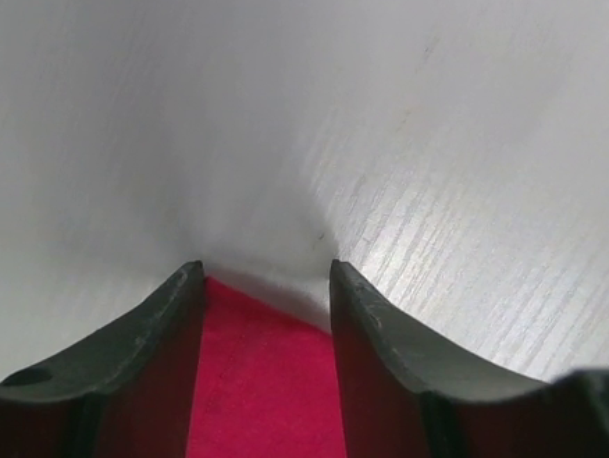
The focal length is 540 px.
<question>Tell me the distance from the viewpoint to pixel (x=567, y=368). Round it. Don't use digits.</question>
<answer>seventeen centimetres</answer>
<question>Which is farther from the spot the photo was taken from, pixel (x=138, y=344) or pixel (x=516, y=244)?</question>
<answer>pixel (x=516, y=244)</answer>
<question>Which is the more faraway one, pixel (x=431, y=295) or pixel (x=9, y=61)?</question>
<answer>pixel (x=431, y=295)</answer>
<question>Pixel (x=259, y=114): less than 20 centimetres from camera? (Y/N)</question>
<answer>Y</answer>
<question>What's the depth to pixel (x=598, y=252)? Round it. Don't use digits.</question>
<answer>sixteen centimetres</answer>
